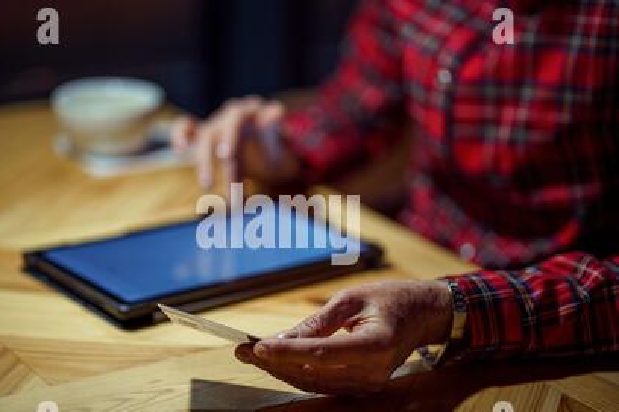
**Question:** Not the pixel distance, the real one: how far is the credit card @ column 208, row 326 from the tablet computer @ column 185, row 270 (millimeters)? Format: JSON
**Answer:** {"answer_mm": 165}

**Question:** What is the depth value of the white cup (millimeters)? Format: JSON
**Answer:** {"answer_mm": 1344}

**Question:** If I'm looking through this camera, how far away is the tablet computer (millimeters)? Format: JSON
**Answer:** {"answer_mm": 1044}

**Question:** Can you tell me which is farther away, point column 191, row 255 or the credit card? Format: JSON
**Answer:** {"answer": "point column 191, row 255"}

